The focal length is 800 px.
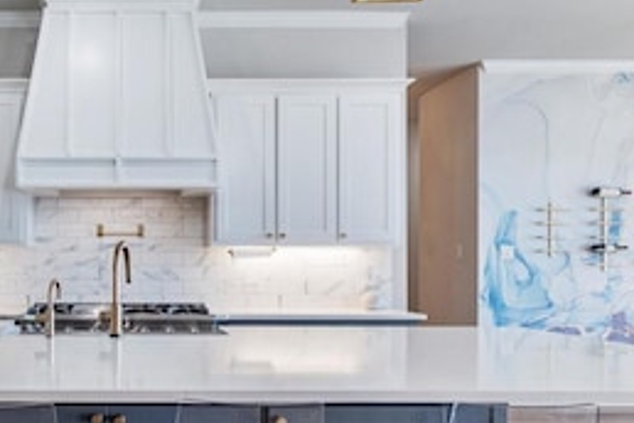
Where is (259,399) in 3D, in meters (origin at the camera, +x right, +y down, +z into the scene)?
(-0.14, 0.44, 1.85)

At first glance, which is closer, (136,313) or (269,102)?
(136,313)

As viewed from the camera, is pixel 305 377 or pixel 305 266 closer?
pixel 305 377

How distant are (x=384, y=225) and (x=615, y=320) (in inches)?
111

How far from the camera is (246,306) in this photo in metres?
5.43

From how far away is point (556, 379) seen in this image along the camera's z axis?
2123 millimetres

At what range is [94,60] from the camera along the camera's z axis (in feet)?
15.8

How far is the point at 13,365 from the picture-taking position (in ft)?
6.80

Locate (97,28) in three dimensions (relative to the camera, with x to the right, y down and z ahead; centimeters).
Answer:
(-136, -113, 483)

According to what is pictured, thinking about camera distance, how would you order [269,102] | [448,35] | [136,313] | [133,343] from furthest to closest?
1. [448,35]
2. [269,102]
3. [136,313]
4. [133,343]

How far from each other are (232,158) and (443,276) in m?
3.30

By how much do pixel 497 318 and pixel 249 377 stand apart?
5.39m

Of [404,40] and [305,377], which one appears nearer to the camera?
[305,377]

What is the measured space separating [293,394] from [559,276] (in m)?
5.68

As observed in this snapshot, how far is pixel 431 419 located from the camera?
7.88 ft

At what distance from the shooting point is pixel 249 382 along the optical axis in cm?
194

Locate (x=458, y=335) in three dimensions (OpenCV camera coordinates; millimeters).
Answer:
(509, 479, 3195)

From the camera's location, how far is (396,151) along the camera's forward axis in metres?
5.43

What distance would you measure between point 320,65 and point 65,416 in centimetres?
390

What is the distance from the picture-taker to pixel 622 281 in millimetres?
7266

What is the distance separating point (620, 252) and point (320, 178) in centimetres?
317

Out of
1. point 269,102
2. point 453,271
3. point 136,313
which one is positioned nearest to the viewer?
point 136,313

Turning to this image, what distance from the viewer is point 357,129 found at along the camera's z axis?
5.37 metres
